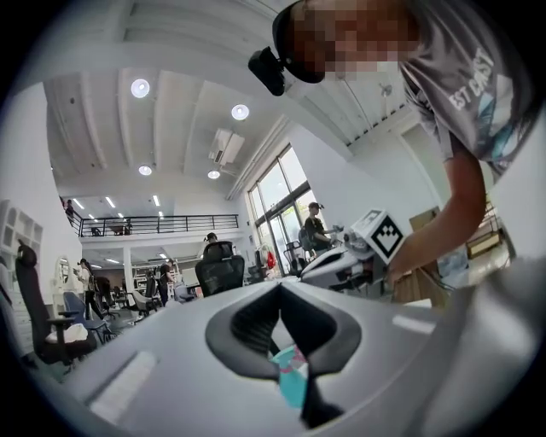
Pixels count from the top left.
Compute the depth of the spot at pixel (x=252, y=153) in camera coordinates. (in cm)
That's 529.4 cm.

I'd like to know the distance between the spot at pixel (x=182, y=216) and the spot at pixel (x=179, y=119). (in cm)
It comes to 397.8 cm.

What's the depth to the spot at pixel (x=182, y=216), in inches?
Its depth is about 201.1 in.

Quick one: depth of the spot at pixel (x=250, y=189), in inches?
Estimated at 251.7 in.

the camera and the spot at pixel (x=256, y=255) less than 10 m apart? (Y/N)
Y

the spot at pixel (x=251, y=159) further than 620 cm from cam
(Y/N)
N

